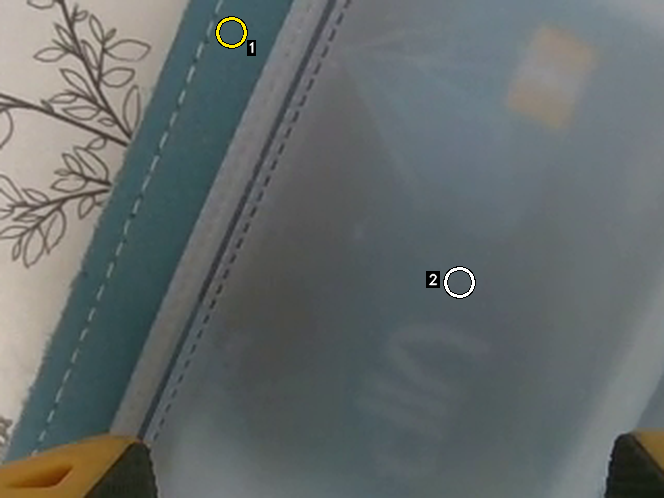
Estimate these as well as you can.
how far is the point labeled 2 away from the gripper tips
25 mm

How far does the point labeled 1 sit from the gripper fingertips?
55 mm

